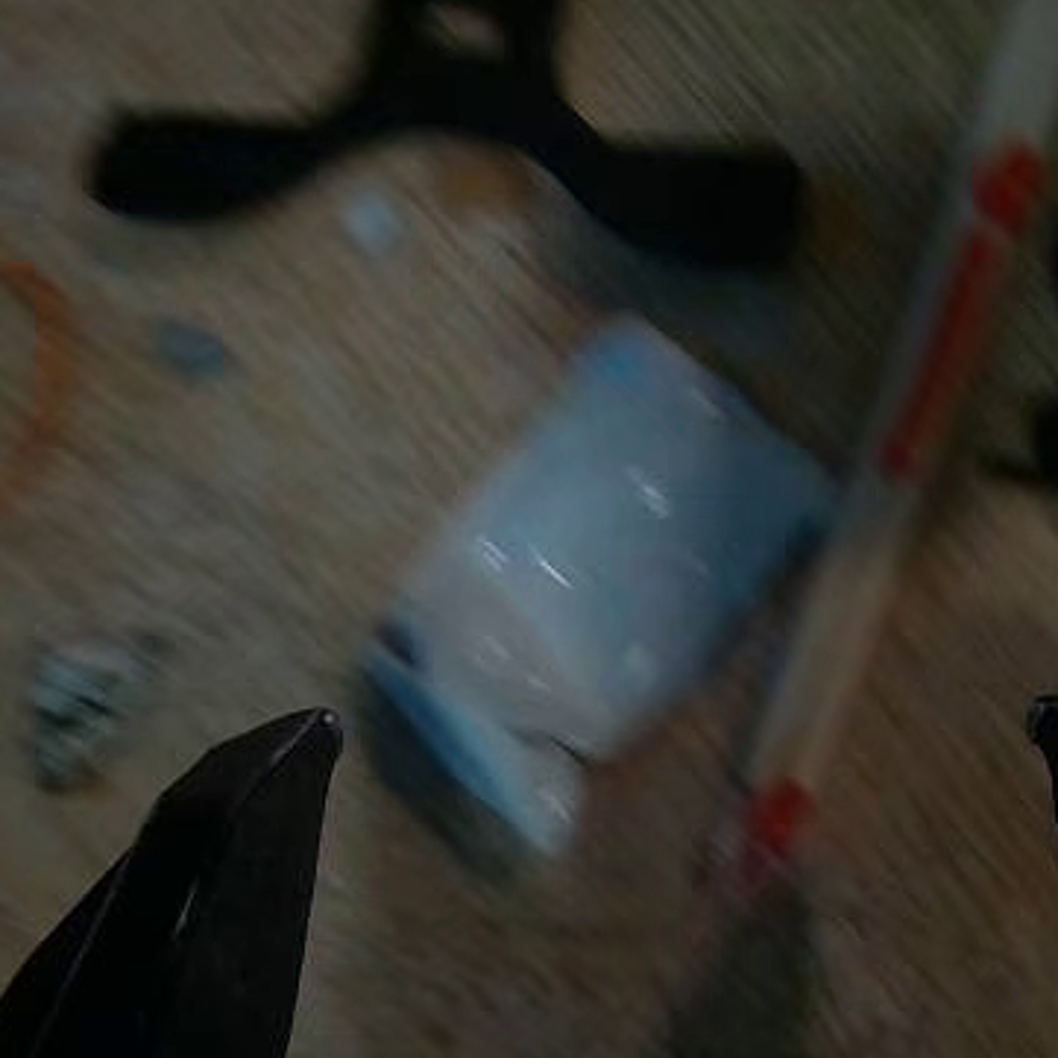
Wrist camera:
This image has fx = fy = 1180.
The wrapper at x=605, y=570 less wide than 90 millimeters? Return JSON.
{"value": true}
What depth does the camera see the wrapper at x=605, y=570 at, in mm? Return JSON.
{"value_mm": 155}
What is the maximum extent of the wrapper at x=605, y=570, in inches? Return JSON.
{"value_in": 2.7}
